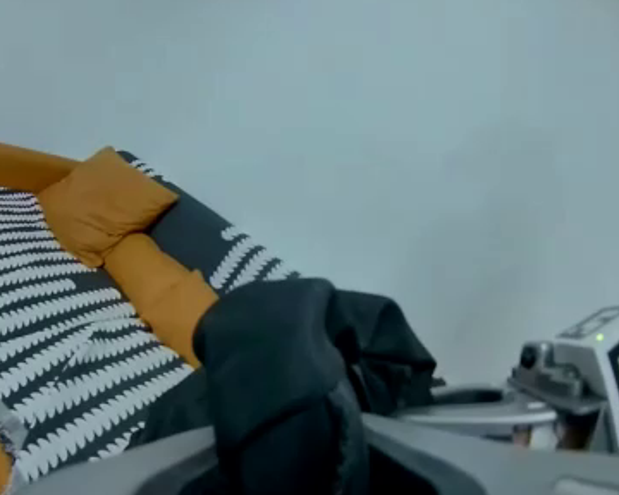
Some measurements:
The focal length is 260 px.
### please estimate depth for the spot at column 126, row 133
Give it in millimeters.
984

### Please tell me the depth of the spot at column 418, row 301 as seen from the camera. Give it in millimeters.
616

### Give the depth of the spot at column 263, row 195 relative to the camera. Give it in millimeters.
767

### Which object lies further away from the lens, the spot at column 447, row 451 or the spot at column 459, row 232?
spot at column 459, row 232

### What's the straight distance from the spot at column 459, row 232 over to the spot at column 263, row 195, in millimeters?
541

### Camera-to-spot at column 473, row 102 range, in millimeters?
615

